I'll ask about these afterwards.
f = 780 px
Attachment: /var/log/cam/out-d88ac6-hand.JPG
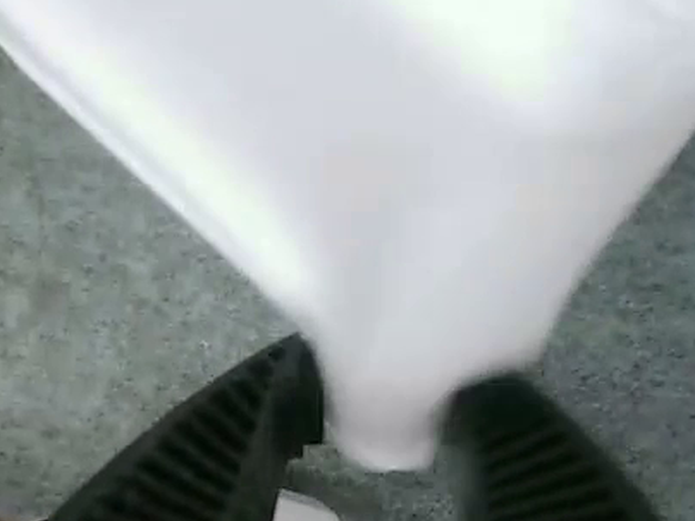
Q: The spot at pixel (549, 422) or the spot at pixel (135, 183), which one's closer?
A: The spot at pixel (549, 422) is nearer.
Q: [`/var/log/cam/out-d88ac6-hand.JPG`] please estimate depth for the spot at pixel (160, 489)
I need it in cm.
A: Around 9.7cm.
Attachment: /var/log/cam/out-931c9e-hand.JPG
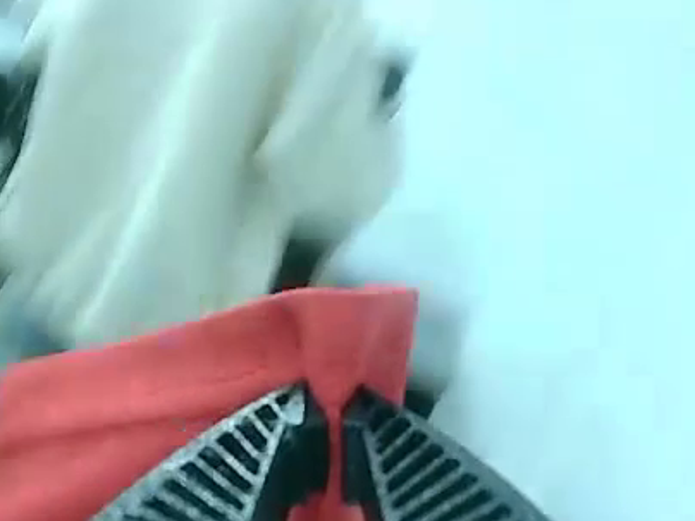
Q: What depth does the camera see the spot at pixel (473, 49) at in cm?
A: That's 76.5cm.
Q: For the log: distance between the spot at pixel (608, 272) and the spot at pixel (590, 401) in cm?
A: approx 9.9cm
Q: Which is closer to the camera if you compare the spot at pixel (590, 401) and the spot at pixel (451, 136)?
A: The spot at pixel (590, 401) is closer.
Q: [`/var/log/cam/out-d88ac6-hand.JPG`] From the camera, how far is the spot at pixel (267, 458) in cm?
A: It's roughly 10.9cm from the lens.
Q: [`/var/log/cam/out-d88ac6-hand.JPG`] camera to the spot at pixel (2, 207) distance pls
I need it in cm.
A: About 18.7cm from the camera.
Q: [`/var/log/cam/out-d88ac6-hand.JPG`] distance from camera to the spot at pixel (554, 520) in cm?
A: I'd estimate 9.1cm.
